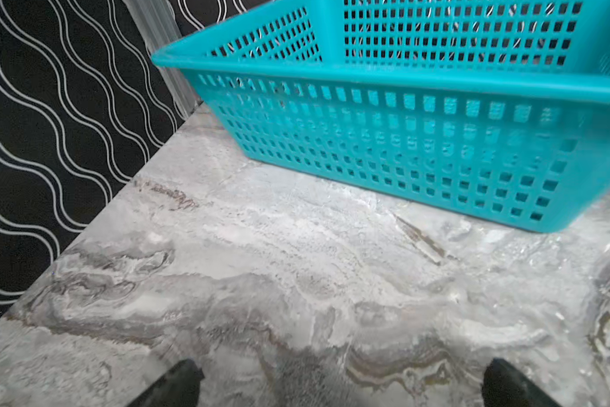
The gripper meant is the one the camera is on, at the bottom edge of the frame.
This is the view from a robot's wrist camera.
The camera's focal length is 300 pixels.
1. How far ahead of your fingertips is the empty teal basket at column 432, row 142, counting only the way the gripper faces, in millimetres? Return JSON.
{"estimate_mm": 116}
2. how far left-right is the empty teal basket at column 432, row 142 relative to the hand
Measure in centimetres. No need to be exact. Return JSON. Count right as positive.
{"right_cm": 5}
